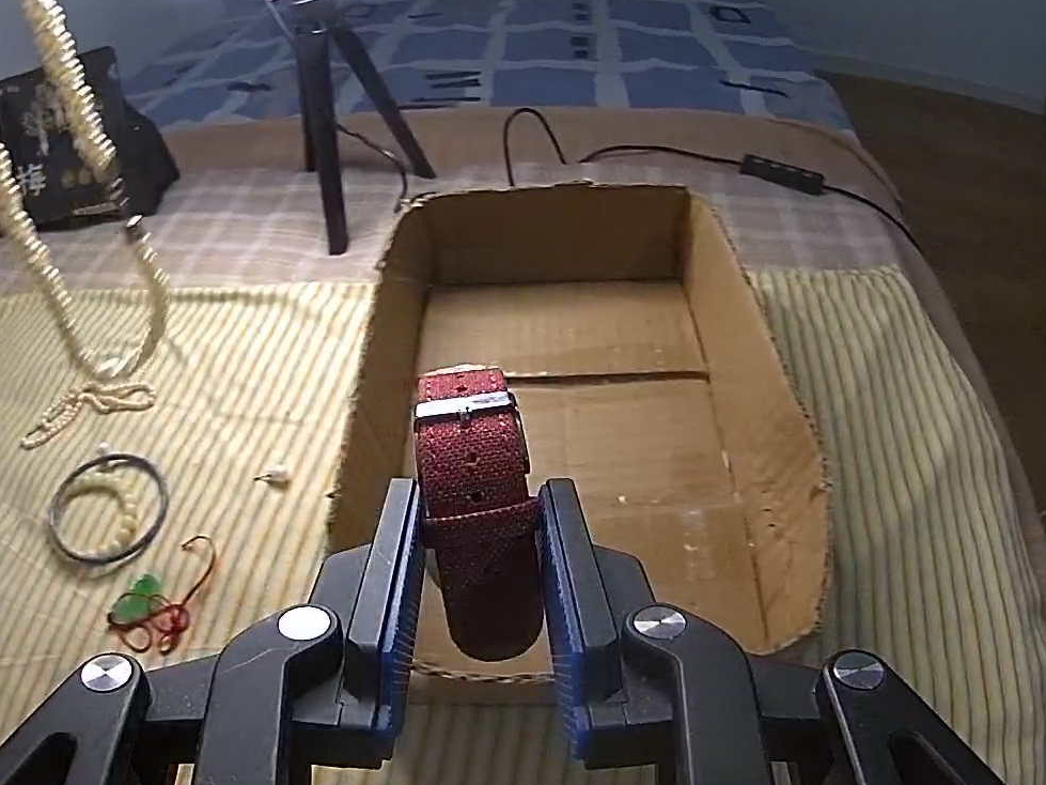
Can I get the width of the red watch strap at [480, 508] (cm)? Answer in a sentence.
The physical width of the red watch strap at [480, 508] comes out to 1.9 centimeters.
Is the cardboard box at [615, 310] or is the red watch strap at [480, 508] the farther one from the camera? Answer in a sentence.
Checking the cardboard box at [615, 310] against the red watch strap at [480, 508], the farther from the camera turns out to be the cardboard box.
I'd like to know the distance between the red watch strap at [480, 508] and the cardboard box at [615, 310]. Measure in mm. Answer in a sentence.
The distance separating the red watch strap at [480, 508] and the cardboard box at [615, 310] is roughly 278 millimeters.
